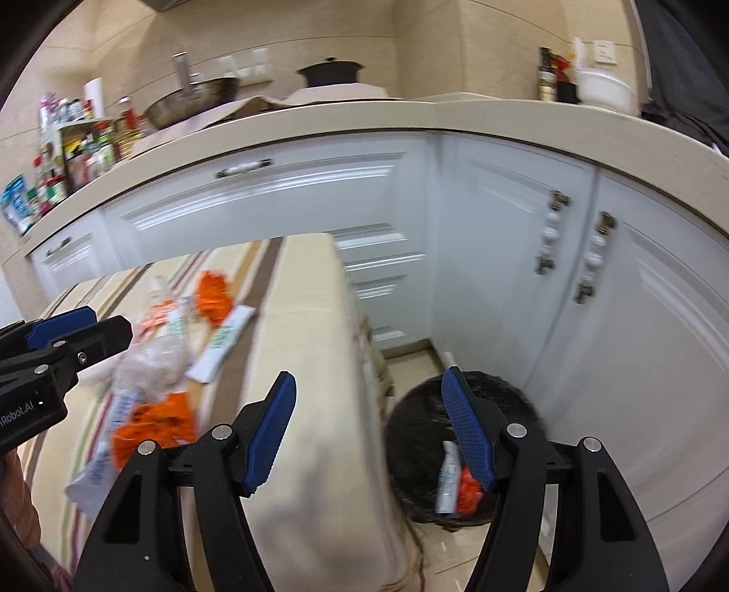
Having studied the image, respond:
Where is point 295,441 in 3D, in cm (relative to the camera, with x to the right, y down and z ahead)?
(-4.7, 8.9, 16.2)

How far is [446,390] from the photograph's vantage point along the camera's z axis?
107 mm

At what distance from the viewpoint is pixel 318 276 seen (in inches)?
12.95

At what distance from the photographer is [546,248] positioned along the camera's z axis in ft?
0.989

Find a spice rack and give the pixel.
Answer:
[78, 150]

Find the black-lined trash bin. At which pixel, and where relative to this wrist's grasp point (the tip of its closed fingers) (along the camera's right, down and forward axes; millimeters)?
(419, 437), offset (86, 187, 301)

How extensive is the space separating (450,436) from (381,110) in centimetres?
62.6

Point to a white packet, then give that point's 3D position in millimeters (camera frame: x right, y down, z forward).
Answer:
(449, 474), at (133, 275, 383)

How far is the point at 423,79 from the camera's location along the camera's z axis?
0.677m

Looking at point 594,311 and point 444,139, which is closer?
point 594,311

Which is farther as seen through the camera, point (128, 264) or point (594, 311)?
point (128, 264)

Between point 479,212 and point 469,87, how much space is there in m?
0.380

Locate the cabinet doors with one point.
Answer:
(592, 318)

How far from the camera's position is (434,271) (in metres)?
0.742

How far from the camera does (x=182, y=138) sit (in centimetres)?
37.9

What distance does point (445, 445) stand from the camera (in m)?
0.426

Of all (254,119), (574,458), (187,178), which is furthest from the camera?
(187,178)

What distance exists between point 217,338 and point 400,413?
0.313 metres

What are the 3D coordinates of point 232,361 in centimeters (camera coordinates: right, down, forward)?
(-11.9, 4.9, 22.2)

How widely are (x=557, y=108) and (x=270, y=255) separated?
0.430m

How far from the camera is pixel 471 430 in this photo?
0.077 meters

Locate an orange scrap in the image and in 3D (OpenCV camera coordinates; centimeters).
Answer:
(469, 494), at (16.6, 30.7, 35.7)
